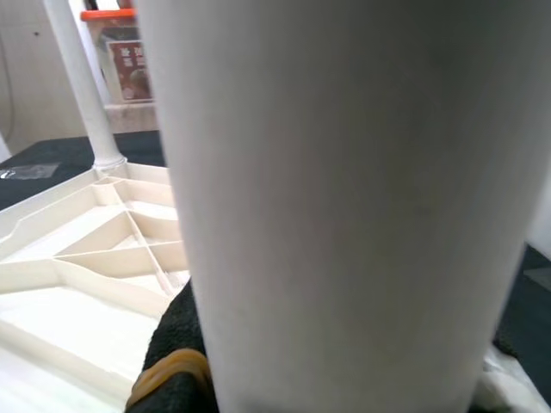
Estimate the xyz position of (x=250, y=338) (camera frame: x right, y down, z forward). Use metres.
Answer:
(-0.004, 0.024, 0.061)

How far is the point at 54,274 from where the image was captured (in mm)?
258

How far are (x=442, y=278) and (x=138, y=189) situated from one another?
0.371 metres

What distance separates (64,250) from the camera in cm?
26.2

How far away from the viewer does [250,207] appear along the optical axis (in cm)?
5.2

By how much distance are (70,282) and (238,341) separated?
0.797ft

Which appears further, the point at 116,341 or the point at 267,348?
the point at 116,341

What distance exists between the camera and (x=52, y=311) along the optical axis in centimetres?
23.6

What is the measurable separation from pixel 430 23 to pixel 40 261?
0.972ft

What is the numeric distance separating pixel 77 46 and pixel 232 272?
1.315 ft

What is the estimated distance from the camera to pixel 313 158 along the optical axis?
0.153 feet

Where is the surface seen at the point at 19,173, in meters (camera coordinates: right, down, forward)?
(-0.349, -0.038, 0.476)

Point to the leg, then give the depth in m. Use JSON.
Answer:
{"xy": [344, 189], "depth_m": 0.047}

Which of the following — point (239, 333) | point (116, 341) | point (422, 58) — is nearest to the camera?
point (422, 58)

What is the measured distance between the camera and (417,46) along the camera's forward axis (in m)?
0.041

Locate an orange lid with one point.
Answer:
[108, 15]

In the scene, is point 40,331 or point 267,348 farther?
point 40,331

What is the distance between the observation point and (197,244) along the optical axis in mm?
62

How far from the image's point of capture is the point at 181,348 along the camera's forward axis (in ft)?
0.228
